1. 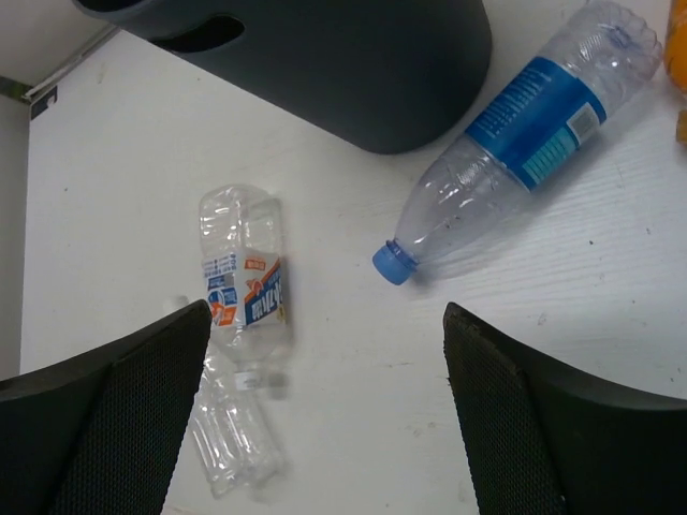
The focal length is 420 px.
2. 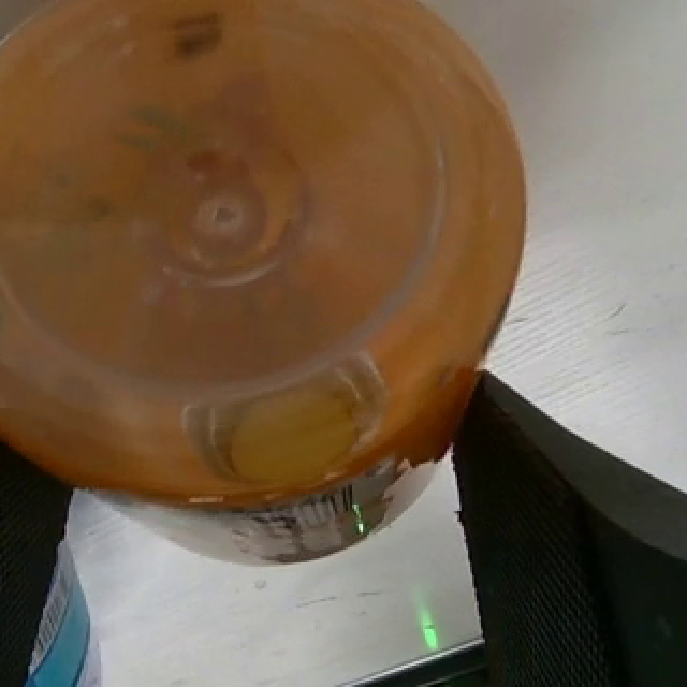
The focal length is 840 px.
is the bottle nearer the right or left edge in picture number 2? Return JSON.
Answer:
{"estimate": "left"}
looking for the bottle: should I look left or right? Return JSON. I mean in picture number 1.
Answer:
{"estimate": "right"}
